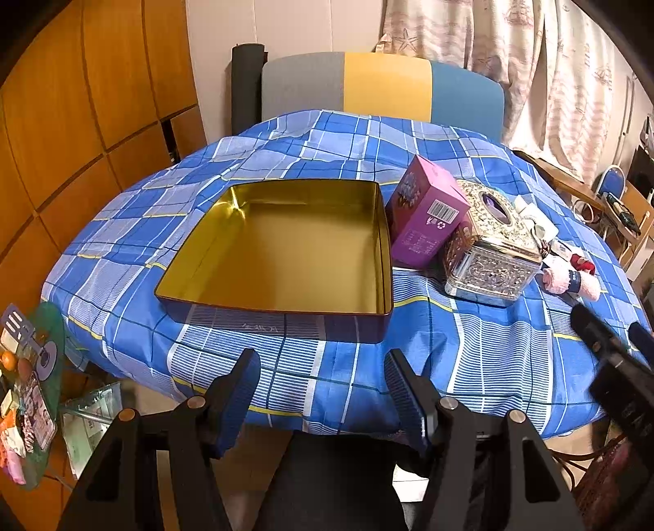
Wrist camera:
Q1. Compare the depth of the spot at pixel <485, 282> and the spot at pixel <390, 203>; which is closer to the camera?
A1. spot at pixel <485, 282>

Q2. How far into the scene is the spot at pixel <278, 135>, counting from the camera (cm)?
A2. 75.6

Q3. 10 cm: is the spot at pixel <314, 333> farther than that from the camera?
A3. yep

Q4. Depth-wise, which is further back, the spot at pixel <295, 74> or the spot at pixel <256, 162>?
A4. spot at pixel <295, 74>

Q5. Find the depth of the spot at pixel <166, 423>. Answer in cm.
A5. 6.3

